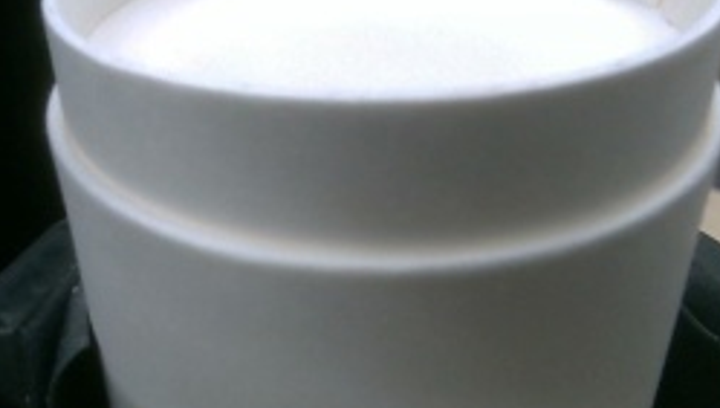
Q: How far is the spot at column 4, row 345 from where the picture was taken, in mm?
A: ~61 millimeters.
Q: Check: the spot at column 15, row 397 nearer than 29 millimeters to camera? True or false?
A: False.
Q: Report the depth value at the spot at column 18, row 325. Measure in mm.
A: ~63 millimeters.
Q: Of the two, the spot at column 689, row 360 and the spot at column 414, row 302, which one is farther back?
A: The spot at column 689, row 360.
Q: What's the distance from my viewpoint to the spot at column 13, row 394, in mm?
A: ~62 millimeters.
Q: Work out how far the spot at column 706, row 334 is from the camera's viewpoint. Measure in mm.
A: ~77 millimeters.
